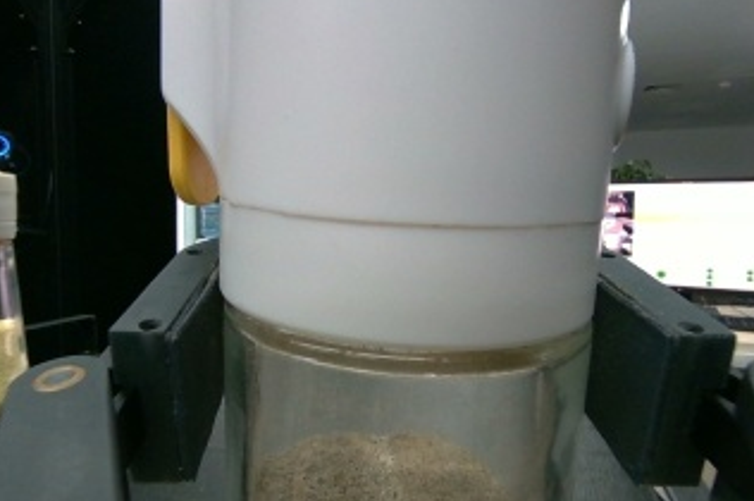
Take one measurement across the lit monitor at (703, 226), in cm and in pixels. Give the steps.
Actual size ≈ 36.1 cm
Opposite edges: (703, 182), (703, 287)
Size in pixels = 287 - 182 = 105 px
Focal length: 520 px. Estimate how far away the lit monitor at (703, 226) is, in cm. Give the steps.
Depth = focal length × actual size / size in pixels = 520 × 36.1 / 105 = 178.8 cm
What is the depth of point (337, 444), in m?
0.064
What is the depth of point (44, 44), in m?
1.243
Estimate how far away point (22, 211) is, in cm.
127.1
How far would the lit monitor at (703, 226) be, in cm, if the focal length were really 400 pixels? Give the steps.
Depth = focal length × actual size / size in pixels = 400 × 36.1 / 105 = 137.5 cm
